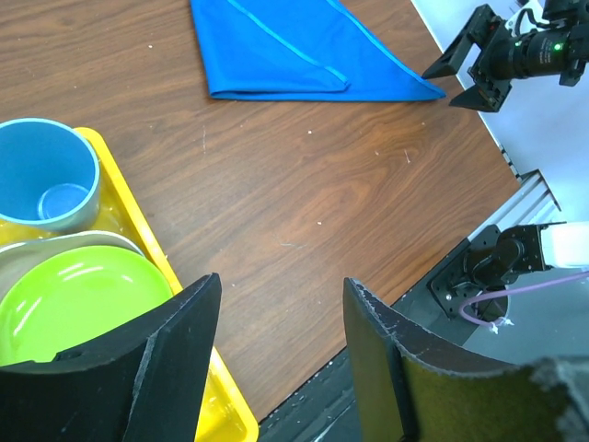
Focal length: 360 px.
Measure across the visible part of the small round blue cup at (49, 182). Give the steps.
Physical size ~ 9.1 cm
Opposite edges: (49, 120), (49, 231)
Size in pixels = 231 - 120 = 111 px
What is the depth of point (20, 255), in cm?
31.5
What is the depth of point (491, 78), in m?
0.531
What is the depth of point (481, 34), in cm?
52.0
